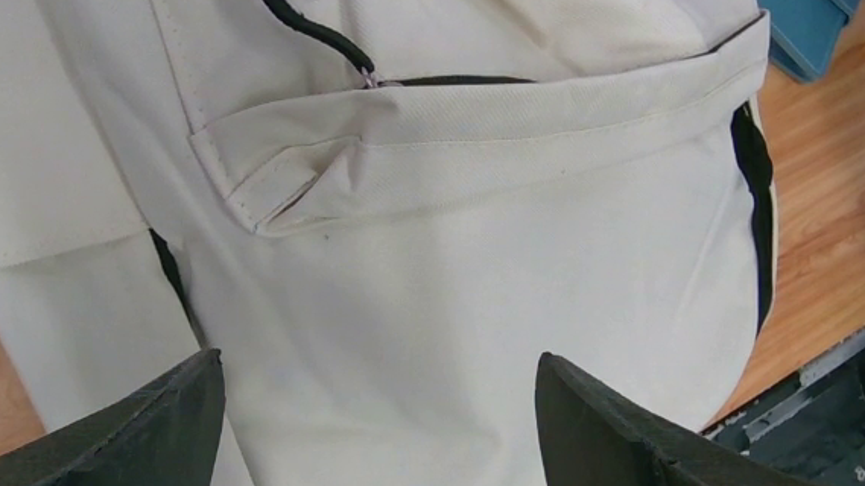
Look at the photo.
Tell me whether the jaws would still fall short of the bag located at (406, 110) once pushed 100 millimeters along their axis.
Nope
